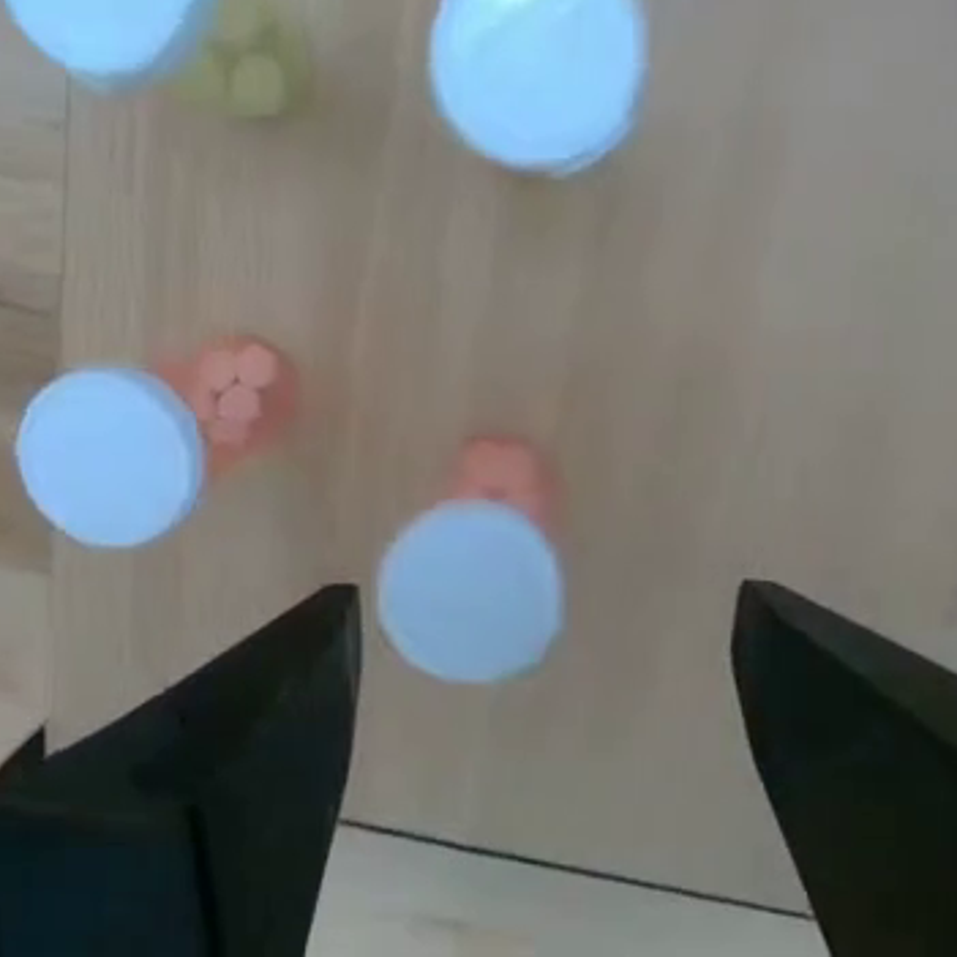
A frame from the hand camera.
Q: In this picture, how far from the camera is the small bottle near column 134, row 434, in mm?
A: Roughly 126 millimetres.
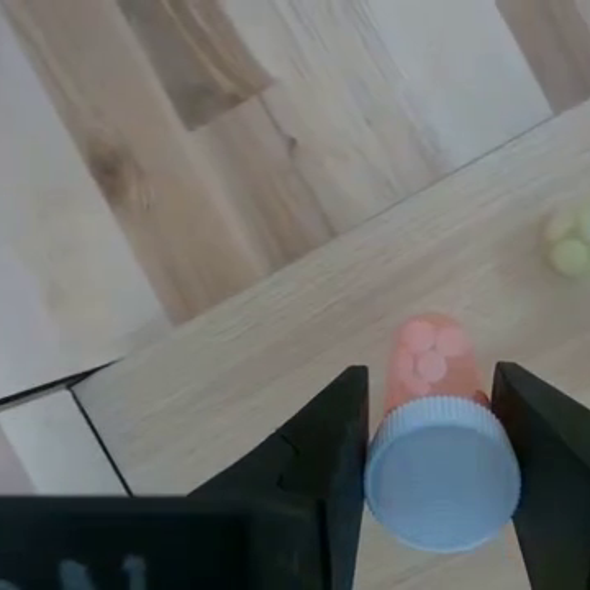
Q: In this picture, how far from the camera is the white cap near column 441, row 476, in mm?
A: Roughly 85 millimetres.
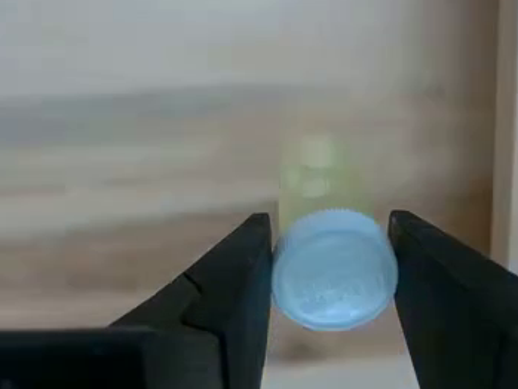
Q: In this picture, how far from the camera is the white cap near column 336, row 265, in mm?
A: Roughly 94 millimetres.
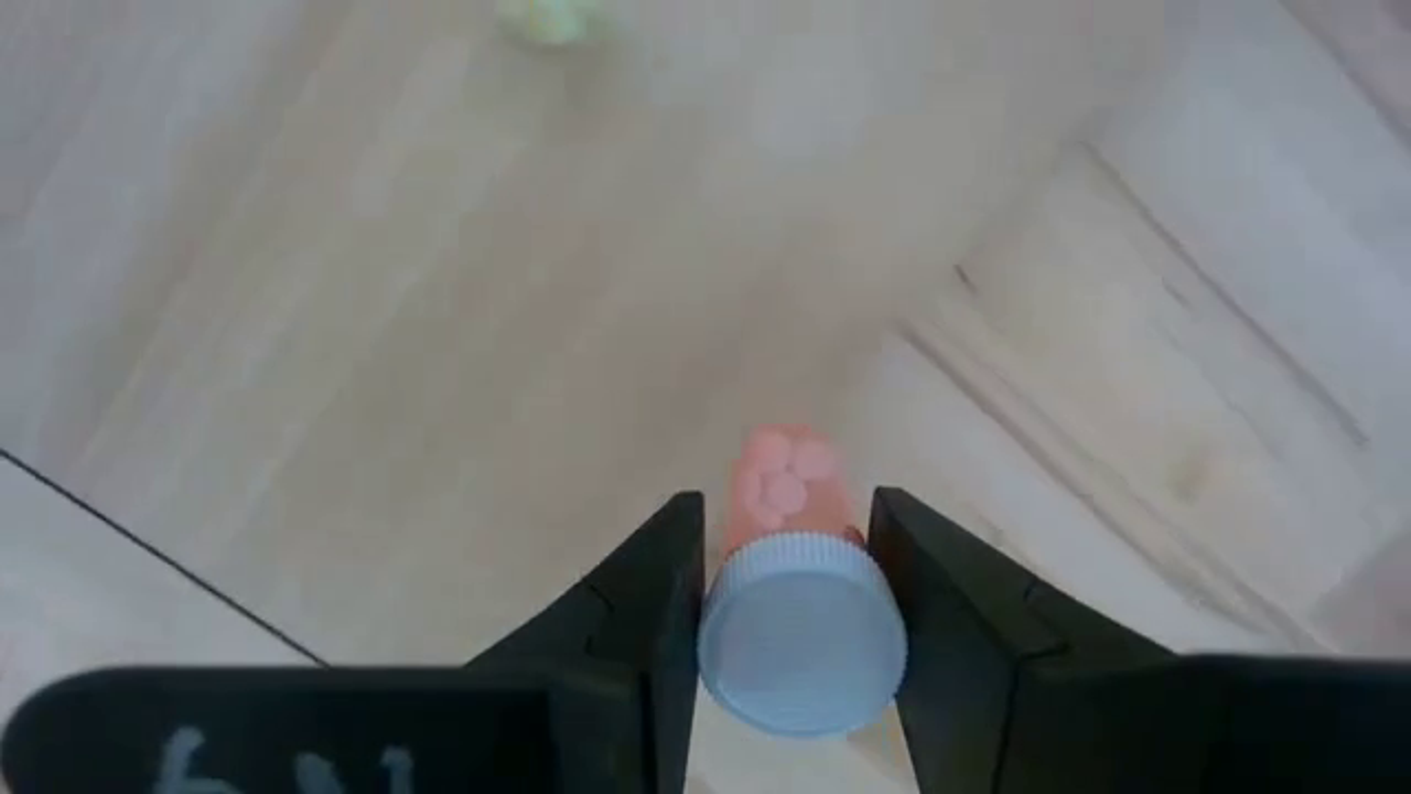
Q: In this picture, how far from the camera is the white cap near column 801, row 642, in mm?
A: Roughly 85 millimetres.
